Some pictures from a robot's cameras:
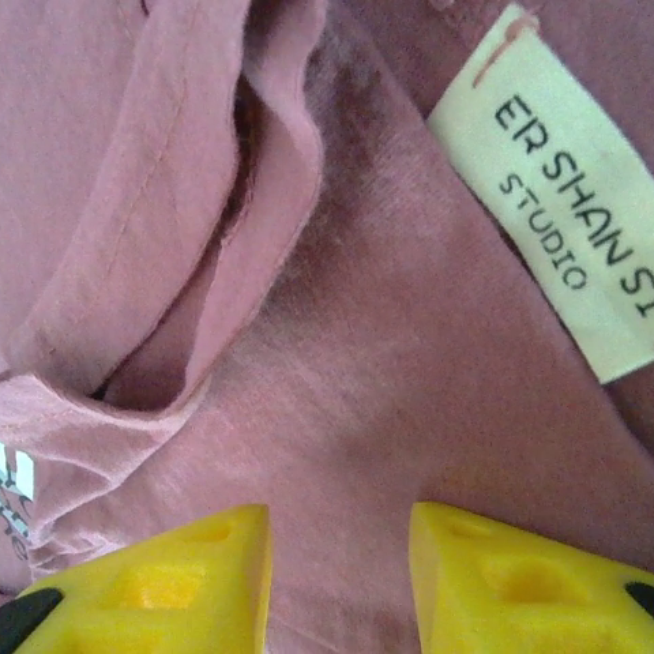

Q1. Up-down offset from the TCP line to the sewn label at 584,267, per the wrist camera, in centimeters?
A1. up by 5.2 centimetres

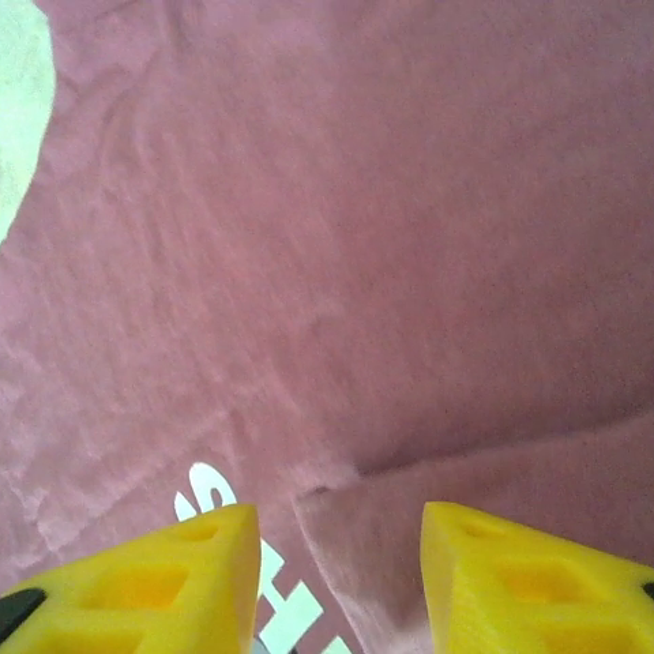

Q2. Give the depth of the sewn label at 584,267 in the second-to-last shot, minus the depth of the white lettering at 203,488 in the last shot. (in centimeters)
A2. -11.3 centimetres

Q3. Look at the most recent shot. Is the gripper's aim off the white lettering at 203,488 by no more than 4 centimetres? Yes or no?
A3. no

